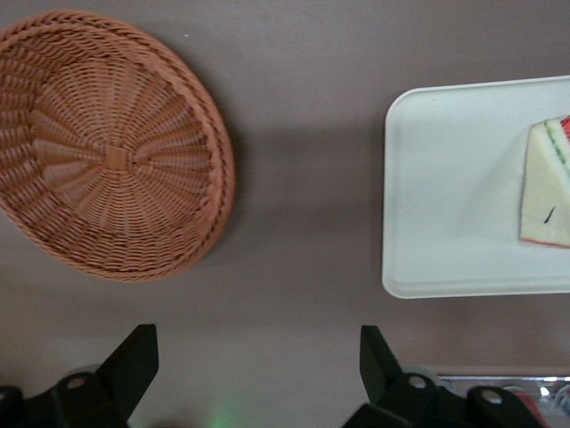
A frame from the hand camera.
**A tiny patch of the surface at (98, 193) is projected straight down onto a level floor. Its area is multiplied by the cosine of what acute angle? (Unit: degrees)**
1 degree.

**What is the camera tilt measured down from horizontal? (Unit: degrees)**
67 degrees.

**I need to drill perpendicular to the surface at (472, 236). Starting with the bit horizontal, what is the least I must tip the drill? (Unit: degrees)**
90 degrees.

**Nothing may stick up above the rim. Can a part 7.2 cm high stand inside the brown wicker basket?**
No.

